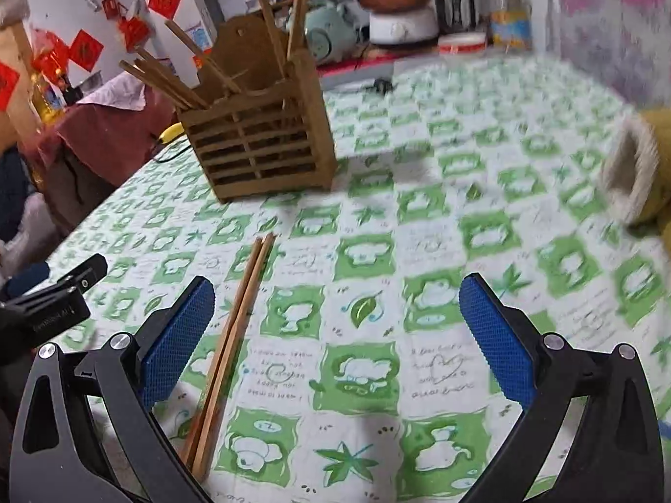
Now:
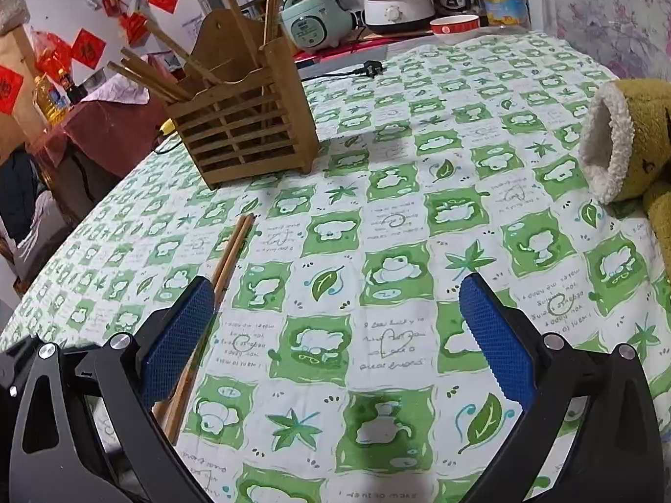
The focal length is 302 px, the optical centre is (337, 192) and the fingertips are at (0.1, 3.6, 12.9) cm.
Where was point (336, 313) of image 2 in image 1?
[380, 341]
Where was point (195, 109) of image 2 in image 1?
[211, 118]
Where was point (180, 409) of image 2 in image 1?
[209, 444]
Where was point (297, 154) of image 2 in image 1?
[317, 171]
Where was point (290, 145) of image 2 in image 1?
[312, 162]
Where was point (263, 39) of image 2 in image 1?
[287, 50]
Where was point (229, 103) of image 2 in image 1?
[248, 114]
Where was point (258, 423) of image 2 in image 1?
[305, 458]
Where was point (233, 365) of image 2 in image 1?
[269, 397]
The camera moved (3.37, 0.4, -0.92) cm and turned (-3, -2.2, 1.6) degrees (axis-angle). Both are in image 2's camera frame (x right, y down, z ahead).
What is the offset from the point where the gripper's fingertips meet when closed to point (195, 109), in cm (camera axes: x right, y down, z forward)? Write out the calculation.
Same point in image 1: (211, 118)
Lens distortion: too large to triangulate
Depth by eye: about 29.2 cm
Right of the camera: about -15.4 cm
Down from the camera: about -9.0 cm
Offset = (right, down, depth) - fingertips = (-15.4, -9.0, 29.2) - (0.1, 3.6, 12.9) = (-15.5, -12.6, 16.3) cm
Between the fingers? no
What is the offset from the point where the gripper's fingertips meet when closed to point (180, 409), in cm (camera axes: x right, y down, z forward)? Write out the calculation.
Same point in image 1: (209, 444)
Lens distortion: too large to triangulate
Depth by eye: about 13.1 cm
Right of the camera: about -9.7 cm
Down from the camera: about 13.4 cm
Offset = (right, down, depth) - fingertips = (-9.7, 13.4, 13.1) - (0.1, 3.6, 12.9) = (-9.8, 9.8, 0.2) cm
Between the fingers? no
